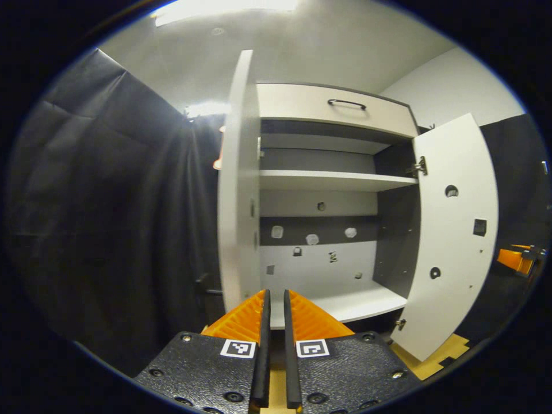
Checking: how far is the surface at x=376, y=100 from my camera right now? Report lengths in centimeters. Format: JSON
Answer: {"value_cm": 11.6}
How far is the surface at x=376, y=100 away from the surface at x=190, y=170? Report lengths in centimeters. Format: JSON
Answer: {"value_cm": 26.9}
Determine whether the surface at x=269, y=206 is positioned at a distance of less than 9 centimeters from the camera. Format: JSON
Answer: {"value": false}
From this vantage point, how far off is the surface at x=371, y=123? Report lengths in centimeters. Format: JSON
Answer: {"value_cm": 11.6}
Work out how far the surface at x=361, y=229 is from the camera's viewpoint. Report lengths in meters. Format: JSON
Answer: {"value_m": 0.191}
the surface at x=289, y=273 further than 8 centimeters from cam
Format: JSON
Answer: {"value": true}
